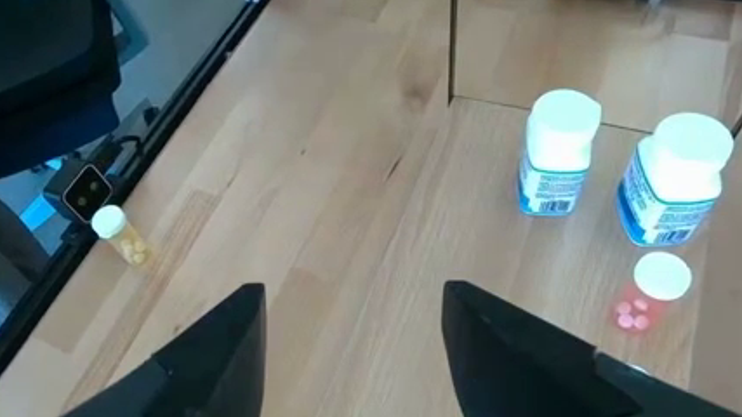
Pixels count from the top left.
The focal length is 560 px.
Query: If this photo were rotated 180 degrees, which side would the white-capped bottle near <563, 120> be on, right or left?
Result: left
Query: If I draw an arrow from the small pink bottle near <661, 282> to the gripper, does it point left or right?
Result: left
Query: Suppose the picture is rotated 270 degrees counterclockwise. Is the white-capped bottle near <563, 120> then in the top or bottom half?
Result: bottom
